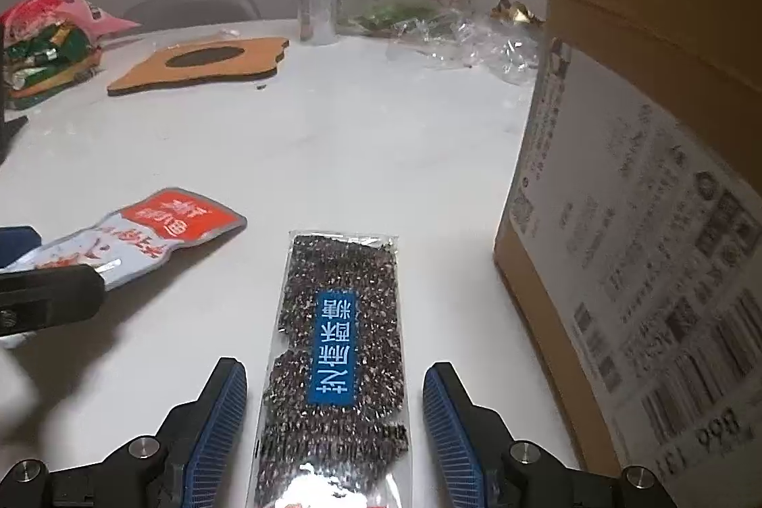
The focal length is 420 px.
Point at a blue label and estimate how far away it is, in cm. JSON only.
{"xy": [335, 312], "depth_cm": 14.4}
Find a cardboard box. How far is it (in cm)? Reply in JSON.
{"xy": [684, 242], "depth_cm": 6.2}
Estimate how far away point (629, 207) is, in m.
0.080
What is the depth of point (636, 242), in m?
0.078
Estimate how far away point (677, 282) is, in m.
0.064
